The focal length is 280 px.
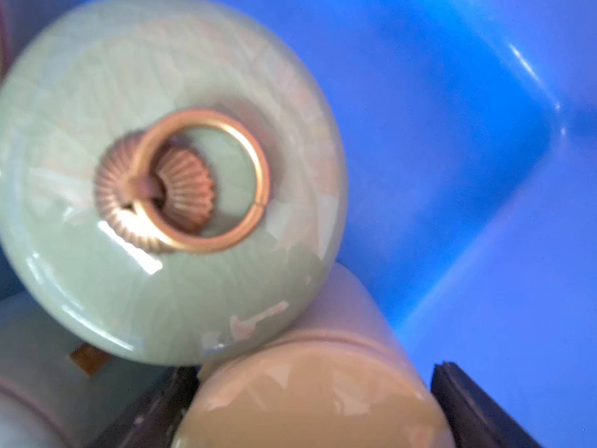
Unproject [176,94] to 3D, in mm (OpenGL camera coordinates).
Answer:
(-23, 23, -56)

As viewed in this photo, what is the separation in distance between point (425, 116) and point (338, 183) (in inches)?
4.33

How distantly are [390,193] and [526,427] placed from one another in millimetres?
106

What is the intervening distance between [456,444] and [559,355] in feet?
0.187

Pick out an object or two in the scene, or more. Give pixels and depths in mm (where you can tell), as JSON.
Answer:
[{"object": "pale green canister", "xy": [166, 177], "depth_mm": 54}, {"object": "tan-yellow tea canister", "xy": [313, 421]}]

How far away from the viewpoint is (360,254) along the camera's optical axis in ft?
0.520

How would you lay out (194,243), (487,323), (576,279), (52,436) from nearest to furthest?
1. (194,243)
2. (52,436)
3. (576,279)
4. (487,323)

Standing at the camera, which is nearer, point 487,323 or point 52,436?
point 52,436

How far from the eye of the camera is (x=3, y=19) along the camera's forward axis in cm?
6.6

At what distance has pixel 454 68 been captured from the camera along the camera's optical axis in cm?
14.1

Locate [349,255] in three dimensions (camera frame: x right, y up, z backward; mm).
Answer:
(29, -17, -159)

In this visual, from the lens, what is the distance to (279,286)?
2.54 inches

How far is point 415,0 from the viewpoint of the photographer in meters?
0.137

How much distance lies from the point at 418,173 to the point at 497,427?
4.48 inches

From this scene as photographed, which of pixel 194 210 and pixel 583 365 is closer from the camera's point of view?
pixel 194 210

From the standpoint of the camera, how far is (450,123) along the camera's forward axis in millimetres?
146

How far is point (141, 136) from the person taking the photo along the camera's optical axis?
0.057 meters

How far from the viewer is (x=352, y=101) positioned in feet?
0.480
